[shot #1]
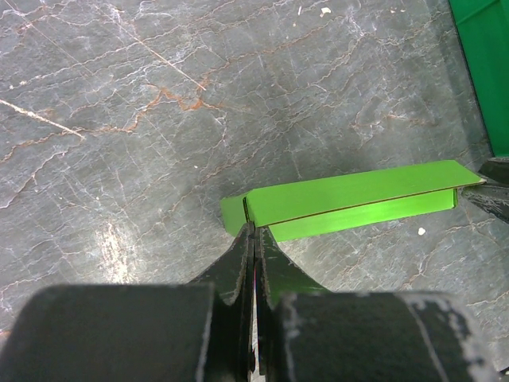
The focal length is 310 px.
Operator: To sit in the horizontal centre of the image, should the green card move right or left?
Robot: left
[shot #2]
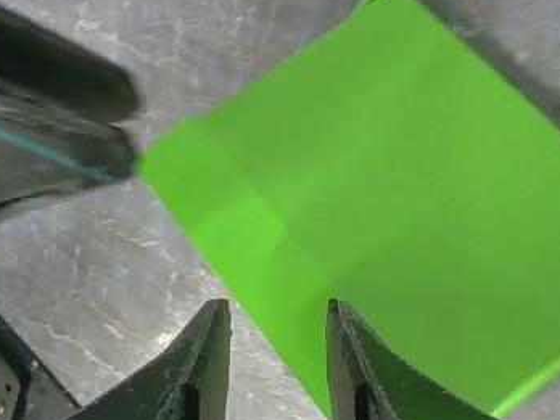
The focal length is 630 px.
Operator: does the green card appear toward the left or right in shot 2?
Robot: right
